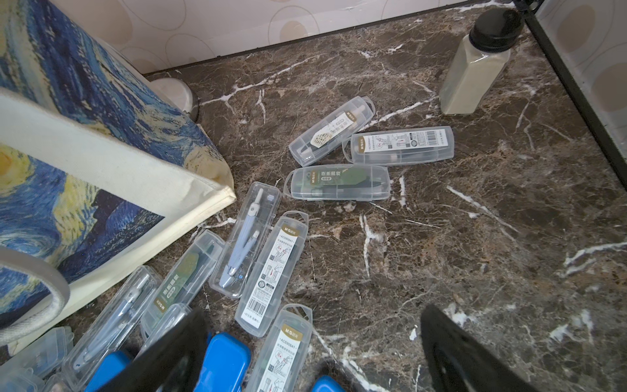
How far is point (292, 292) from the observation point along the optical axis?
0.265m

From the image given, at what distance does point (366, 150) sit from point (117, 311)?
376 mm

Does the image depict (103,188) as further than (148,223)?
No

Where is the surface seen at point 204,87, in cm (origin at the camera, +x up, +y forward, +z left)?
(18.7, 41.1, 20.1)

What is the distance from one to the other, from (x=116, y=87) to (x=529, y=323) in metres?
0.424

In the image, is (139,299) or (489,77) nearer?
(489,77)

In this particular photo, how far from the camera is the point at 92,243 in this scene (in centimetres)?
22.3

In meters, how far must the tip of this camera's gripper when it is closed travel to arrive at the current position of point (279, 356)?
0.173

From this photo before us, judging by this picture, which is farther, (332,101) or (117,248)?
(332,101)

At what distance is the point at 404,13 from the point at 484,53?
254mm

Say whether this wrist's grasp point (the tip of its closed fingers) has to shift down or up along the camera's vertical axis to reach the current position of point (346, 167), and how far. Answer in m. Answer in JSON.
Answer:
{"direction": "up", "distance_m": 0.084}

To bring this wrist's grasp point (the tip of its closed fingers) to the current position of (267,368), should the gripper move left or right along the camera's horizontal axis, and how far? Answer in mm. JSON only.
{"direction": "left", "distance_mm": 47}

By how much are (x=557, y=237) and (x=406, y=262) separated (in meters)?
0.161

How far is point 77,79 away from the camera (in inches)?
5.73

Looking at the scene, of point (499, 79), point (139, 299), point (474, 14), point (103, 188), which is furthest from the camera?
point (474, 14)

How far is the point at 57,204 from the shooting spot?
0.599 ft

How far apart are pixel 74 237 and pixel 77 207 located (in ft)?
0.112

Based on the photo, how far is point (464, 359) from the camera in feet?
0.220

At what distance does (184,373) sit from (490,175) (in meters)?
0.340

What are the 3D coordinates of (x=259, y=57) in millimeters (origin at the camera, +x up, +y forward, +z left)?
(243, 414, 101)

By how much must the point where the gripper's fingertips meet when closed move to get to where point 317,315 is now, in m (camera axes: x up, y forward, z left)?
(-0.079, 0.158, -0.005)

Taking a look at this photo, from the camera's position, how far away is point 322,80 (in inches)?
14.54

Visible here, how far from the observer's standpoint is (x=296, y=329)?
234 millimetres

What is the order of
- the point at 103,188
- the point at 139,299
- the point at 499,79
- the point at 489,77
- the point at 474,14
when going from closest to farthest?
the point at 103,188, the point at 489,77, the point at 139,299, the point at 499,79, the point at 474,14

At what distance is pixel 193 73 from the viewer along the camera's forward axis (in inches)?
16.95

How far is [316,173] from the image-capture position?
291mm

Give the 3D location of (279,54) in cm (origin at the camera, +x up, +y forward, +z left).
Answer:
(24.3, 40.8, 6.1)
